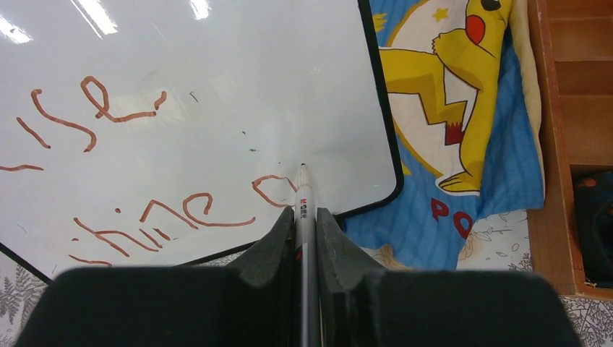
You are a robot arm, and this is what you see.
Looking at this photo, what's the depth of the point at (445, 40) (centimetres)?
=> 29.9
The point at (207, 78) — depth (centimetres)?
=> 17.8
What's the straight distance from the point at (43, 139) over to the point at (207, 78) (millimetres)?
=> 106
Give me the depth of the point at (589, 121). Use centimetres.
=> 26.0
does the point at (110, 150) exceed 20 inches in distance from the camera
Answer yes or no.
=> no
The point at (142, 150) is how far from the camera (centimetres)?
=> 19.7
